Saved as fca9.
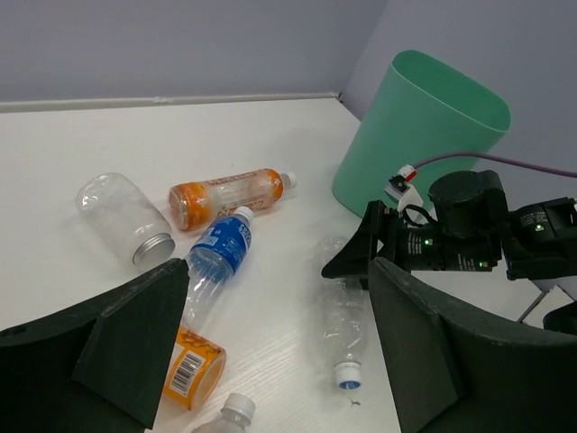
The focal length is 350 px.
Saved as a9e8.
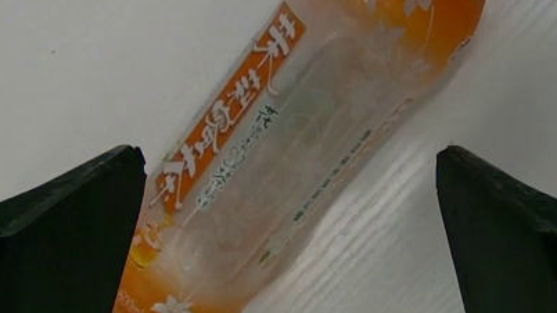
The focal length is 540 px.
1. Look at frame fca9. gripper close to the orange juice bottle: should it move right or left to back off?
right
